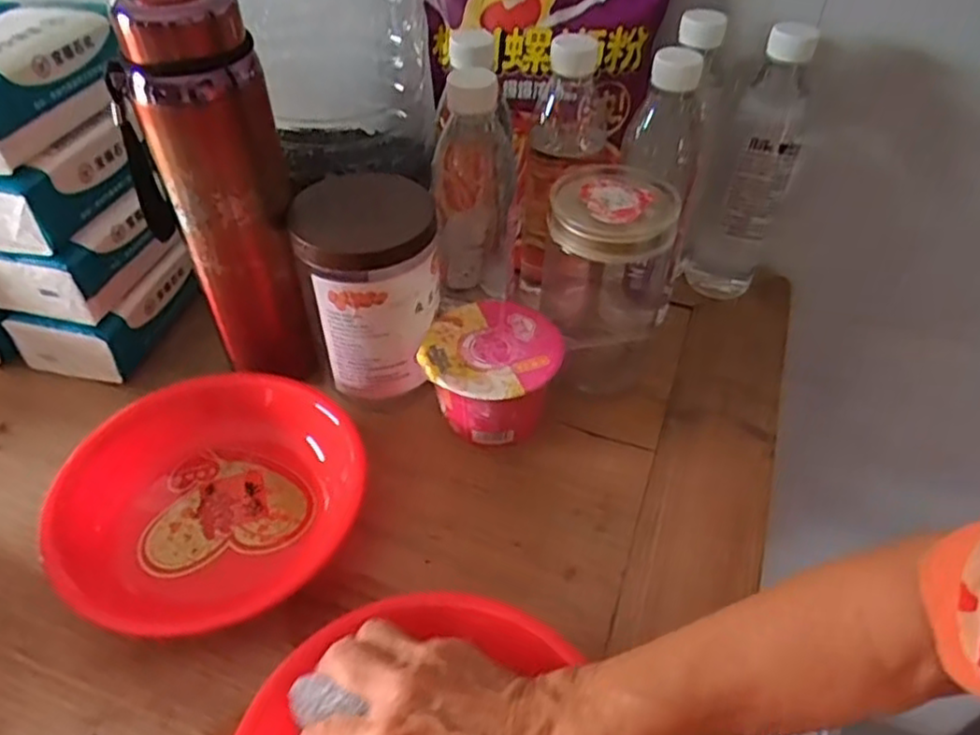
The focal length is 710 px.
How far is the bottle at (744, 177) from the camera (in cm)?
57.2
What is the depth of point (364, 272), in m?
0.469
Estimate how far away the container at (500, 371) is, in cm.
51.9
